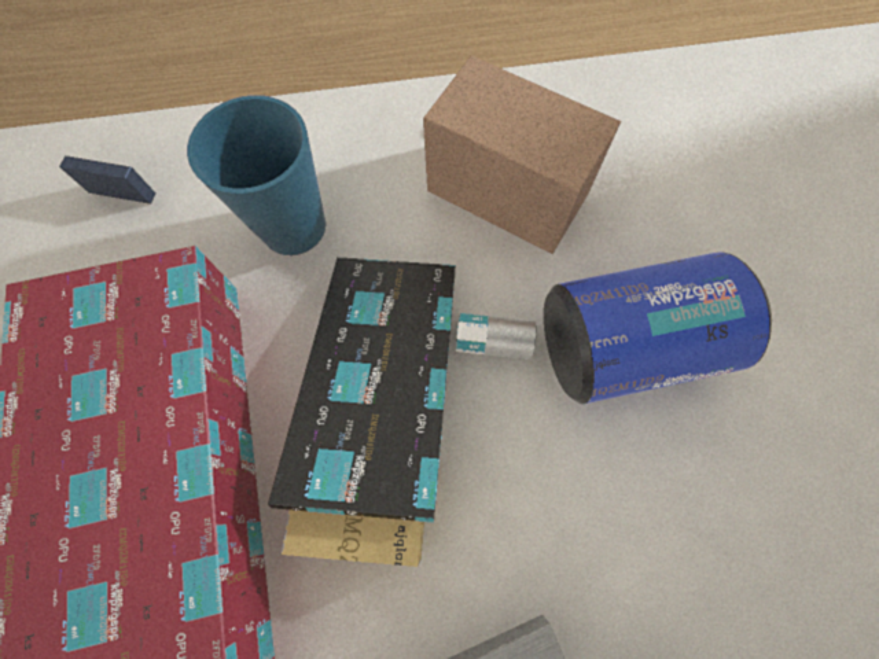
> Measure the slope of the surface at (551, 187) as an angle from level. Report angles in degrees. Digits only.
89
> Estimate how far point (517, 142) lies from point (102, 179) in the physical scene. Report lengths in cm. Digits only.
30
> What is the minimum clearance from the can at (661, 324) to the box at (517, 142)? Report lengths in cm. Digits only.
4
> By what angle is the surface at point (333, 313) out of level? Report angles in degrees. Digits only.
16
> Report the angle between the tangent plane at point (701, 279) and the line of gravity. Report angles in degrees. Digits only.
71
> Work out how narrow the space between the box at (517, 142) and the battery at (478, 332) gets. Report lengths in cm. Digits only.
6
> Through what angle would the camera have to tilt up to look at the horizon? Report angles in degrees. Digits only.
70
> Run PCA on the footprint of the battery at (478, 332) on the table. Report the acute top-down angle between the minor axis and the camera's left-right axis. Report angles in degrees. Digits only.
81
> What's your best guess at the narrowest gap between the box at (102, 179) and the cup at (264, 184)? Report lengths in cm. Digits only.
9
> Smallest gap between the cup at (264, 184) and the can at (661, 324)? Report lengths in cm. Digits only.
16
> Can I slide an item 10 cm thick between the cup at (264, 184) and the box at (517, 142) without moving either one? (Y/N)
N
